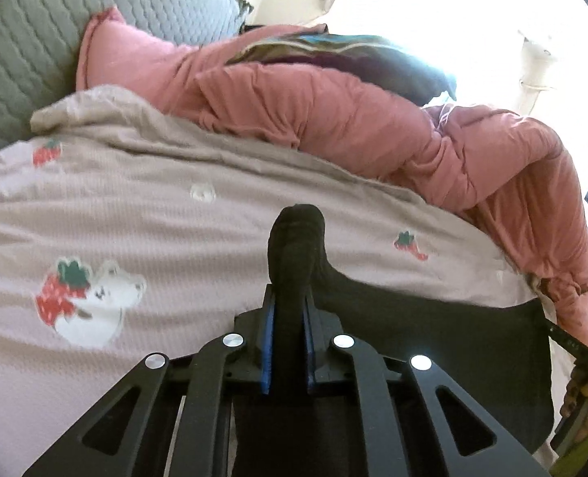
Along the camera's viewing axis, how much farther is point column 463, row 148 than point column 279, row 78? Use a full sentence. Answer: The range offset of point column 463, row 148 beyond point column 279, row 78 is 8.7 cm.
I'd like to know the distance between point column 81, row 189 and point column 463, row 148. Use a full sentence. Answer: The distance of point column 81, row 189 from point column 463, row 148 is about 66.0 cm.
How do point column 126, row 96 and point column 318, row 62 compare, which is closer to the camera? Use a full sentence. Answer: Looking at point column 126, row 96 and point column 318, row 62, the camera sits closer to point column 126, row 96.
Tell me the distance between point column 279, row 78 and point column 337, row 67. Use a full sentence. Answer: Point column 279, row 78 and point column 337, row 67 are 15.8 cm apart.
